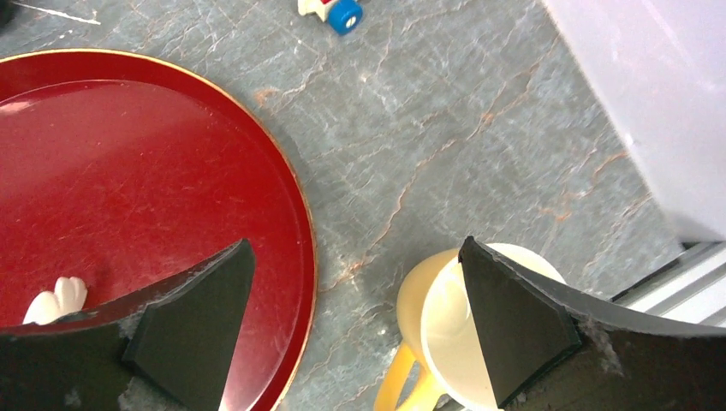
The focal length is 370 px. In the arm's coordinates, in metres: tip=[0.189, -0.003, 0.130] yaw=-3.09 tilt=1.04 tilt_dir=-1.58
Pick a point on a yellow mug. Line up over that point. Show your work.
Yellow mug: pixel (449, 333)
Going straight down, the gripper lands at: (342, 254)
Offset right in the picture ≈ 0.076 m
Offset up in the picture ≈ -0.056 m
Picture right, in the arm's axes = (cos(yaw), sin(yaw)) = (cos(-3.09), sin(-3.09)) = (-0.999, -0.052)
Picture up, in the arm's axes = (-sin(yaw), cos(yaw)) = (0.052, -0.999)
Move = offset right × picture right + offset up × picture up = 0.076 × (-0.999, -0.052) + (-0.056) × (0.052, -0.999) = (-0.079, 0.052) m
Target = tip + move = (0.189, -0.003) + (-0.079, 0.052) = (0.110, 0.049) m
Length of the move = √((-0.079)² + 0.052²) = 0.095 m
Lined up before the move (within 0.02 m)? 0.095 ≥ 0.02, so no
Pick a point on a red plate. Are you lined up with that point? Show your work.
Red plate: pixel (147, 175)
Going straight down, the gripper lands at: (342, 254)
Offset right in the picture ≈ -0.140 m
Offset up in the picture ≈ 0.055 m
Picture right, in the arm's axes = (cos(yaw), sin(yaw)) = (cos(-3.09), sin(-3.09)) = (-0.999, -0.052)
Picture up, in the arm's axes = (-sin(yaw), cos(yaw)) = (0.052, -0.999)
Move = offset right × picture right + offset up × picture up = -0.140 × (-0.999, -0.052) + 0.055 × (0.052, -0.999) = (0.143, -0.048) m
Target = tip + move = (0.189, -0.003) + (0.143, -0.048) = (0.332, -0.051) m
Length of the move = √(0.143² + (-0.048)²) = 0.151 m
Lined up (within 0.02 m)? 0.151 ≥ 0.02, so no
